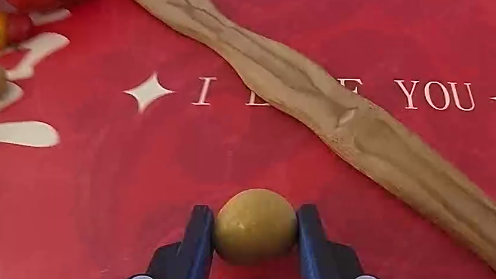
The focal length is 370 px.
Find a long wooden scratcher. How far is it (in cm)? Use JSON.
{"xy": [346, 126], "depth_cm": 14.5}
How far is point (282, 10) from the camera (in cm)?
21.1
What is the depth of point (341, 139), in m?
0.142
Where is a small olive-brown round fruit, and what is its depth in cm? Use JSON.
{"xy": [256, 226], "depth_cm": 10.3}
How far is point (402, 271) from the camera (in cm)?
11.4
